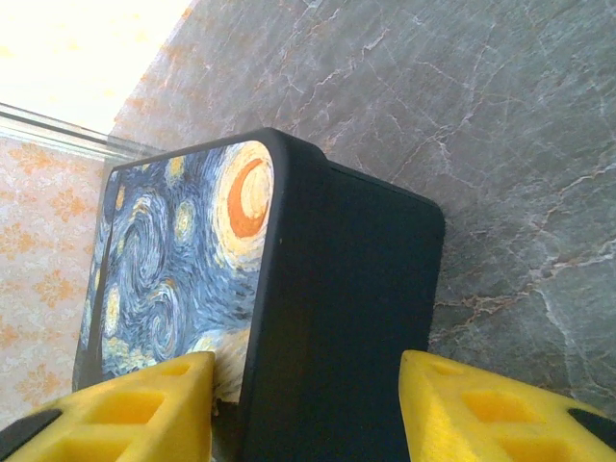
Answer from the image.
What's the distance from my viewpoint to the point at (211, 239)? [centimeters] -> approximately 10.3 cm
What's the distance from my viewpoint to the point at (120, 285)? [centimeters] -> approximately 15.9 cm
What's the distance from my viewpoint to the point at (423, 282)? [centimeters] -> approximately 12.1 cm
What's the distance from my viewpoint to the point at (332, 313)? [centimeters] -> approximately 9.3 cm
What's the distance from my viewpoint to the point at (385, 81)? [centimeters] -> approximately 16.8 cm
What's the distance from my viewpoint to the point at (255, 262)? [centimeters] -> approximately 8.5 cm
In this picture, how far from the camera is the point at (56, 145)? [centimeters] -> approximately 63.7 cm
